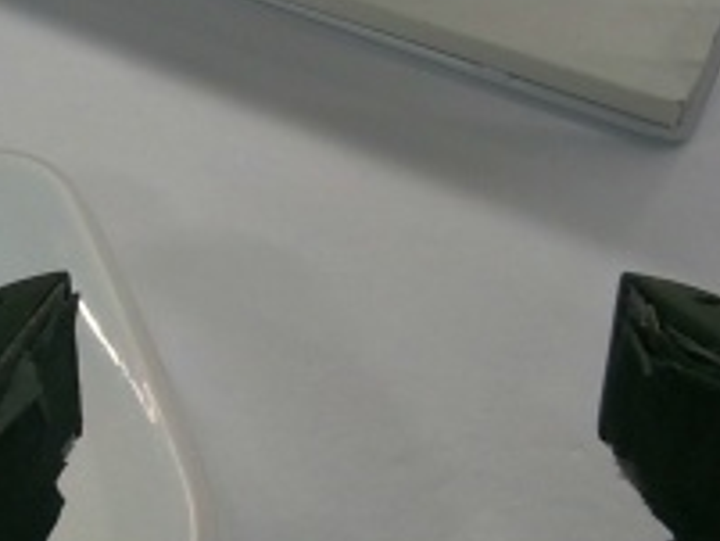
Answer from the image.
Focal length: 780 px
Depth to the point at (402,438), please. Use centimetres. 18.9
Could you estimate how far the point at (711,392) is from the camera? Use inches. 3.2
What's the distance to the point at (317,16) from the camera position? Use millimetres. 272
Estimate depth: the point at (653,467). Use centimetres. 9.1
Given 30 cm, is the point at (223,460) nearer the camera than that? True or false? True.
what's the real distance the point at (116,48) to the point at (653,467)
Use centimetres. 24.5
